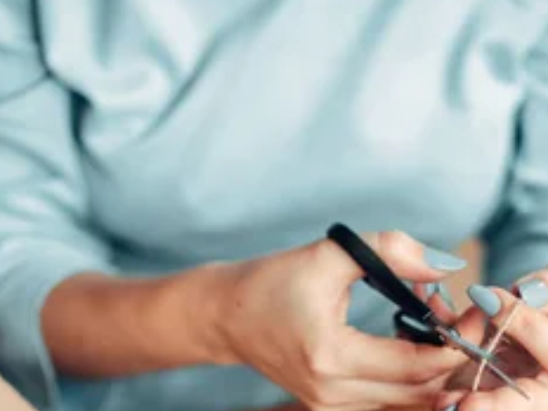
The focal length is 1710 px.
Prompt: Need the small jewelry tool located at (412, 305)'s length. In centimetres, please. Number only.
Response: 11.4

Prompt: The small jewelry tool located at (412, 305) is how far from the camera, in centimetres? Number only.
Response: 74.4

